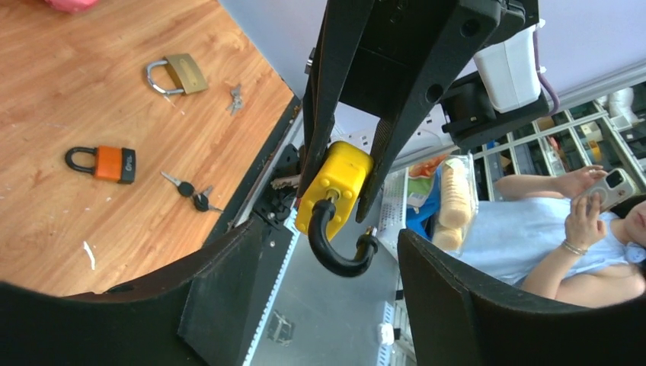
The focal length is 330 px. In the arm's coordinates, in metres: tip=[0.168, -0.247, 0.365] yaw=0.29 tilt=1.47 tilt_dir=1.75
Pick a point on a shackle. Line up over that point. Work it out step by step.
Shackle: at (334, 255)
Going straight down, the gripper lands at: (327, 227)
Error right in the picture ≈ -0.005 m, ignoring height (the point only appears right of the landing spot because of the viewpoint)
Error up in the picture ≈ -0.016 m
Picture right, in the arm's axes = (cos(yaw), sin(yaw)) = (cos(0.29), sin(0.29)) = (0.958, 0.286)
Picture up, in the arm's axes = (-sin(yaw), cos(yaw)) = (-0.286, 0.958)
Move = error right × picture right + error up × picture up = -0.005 × (0.958, 0.286) + (-0.016) × (-0.286, 0.958) = (0.000, -0.017) m
Goal = tip + move = (0.168, -0.247) + (0.000, -0.017) = (0.168, -0.264) m
Distance to move = √(0.000² + (-0.017)²) = 0.017 m
Lined up already (within 0.02 m)? 0.017 < 0.02, so yes
